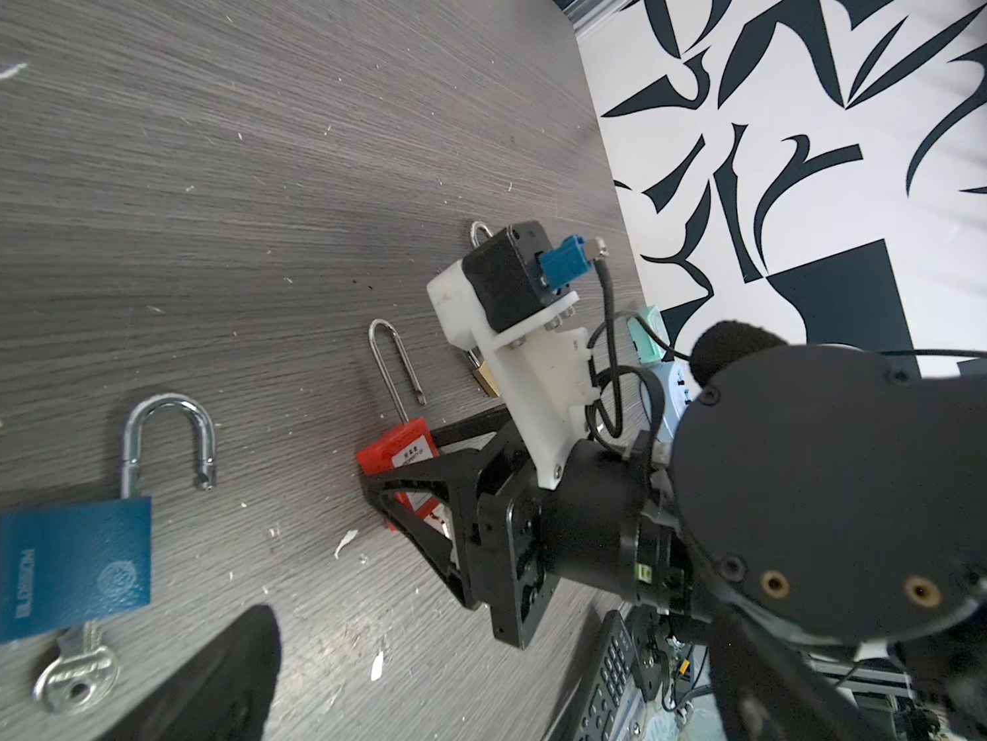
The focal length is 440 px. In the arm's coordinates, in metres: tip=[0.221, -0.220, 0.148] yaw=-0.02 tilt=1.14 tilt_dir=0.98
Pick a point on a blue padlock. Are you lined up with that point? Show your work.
Blue padlock: at (71, 569)
Going straight down, the gripper lands at: (219, 613)
Offset right in the image ≈ -0.050 m
Offset up in the image ≈ 0.015 m
Image right, in the arm's axes = (cos(yaw), sin(yaw)) = (cos(-0.02), sin(-0.02)) = (1.000, -0.020)
Image up, in the arm's axes = (-sin(yaw), cos(yaw)) = (0.020, 1.000)
Move = offset right × image right + offset up × image up = -0.050 × (1.000, -0.020) + 0.015 × (0.020, 1.000) = (-0.050, 0.016) m
Goal = tip + move = (0.221, -0.220) + (-0.050, 0.016) = (0.171, -0.204) m
Distance to move = √((-0.050)² + 0.016²) = 0.052 m
Lined up (within 0.02 m)? 0.052 ≥ 0.02, so no
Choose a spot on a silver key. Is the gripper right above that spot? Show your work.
Silver key: at (74, 677)
Going straight down, the gripper lands at: (219, 613)
Offset right in the image ≈ -0.041 m
Offset up in the image ≈ -0.014 m
Image right, in the arm's axes = (cos(yaw), sin(yaw)) = (cos(-0.02), sin(-0.02)) = (1.000, -0.020)
Image up, in the arm's axes = (-sin(yaw), cos(yaw)) = (0.020, 1.000)
Move = offset right × image right + offset up × image up = -0.041 × (1.000, -0.020) + (-0.014) × (0.020, 1.000) = (-0.041, -0.013) m
Goal = tip + move = (0.221, -0.220) + (-0.041, -0.013) = (0.180, -0.233) m
Distance to move = √((-0.041)² + (-0.013)²) = 0.043 m
Lined up (within 0.02 m)? 0.043 ≥ 0.02, so no
